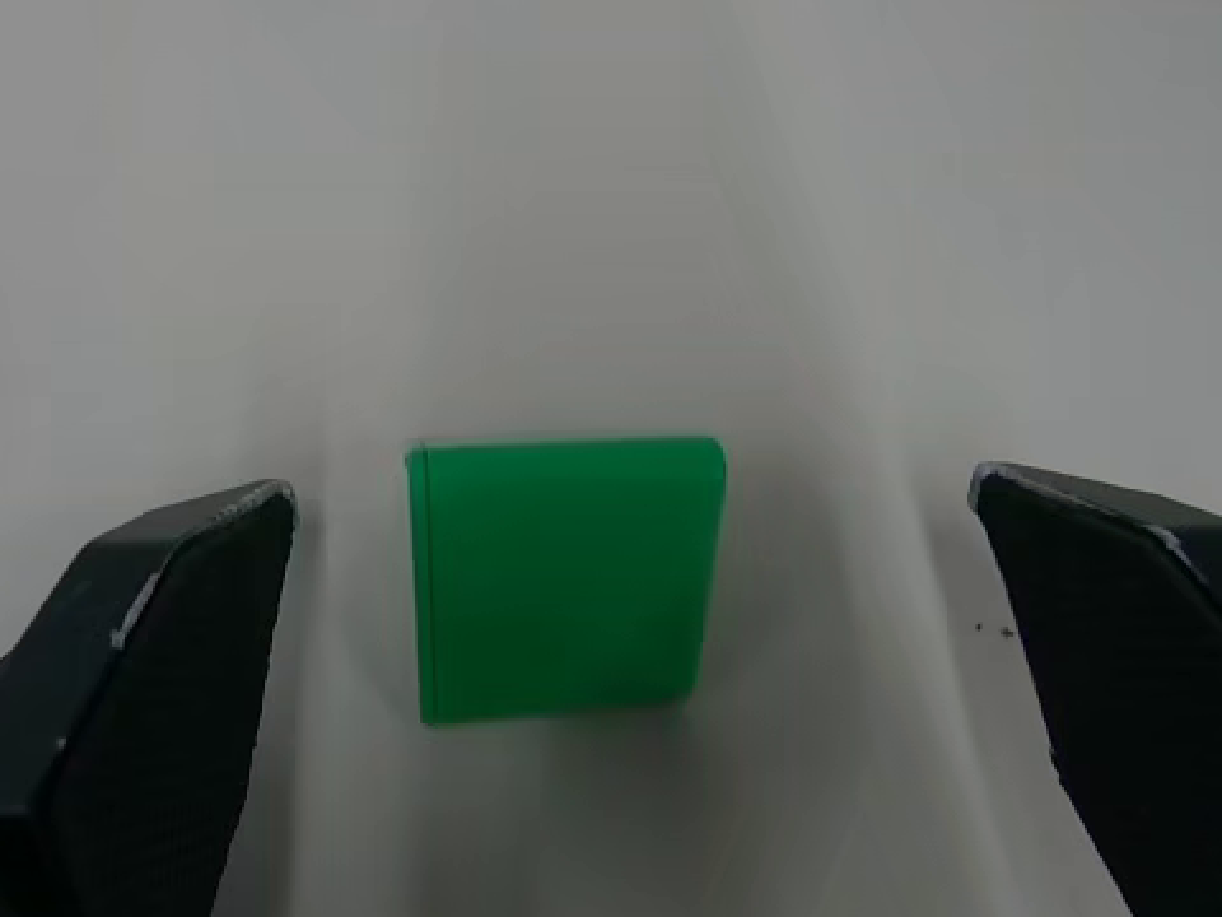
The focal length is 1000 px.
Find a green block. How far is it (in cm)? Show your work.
Location: (566, 574)
Opposite edges: (415, 587), (715, 570)
Apparent size = √((715 − 415)² + (587 − 570)²) = 300 px
Real size ≈ 3.1 cm
Distance = focal length × real size ÷ apparent size = 1000 × 3.1 ÷ 300 = 10.3 cm
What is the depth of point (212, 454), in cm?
12.5
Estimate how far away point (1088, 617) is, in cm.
8.1
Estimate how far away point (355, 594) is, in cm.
11.6
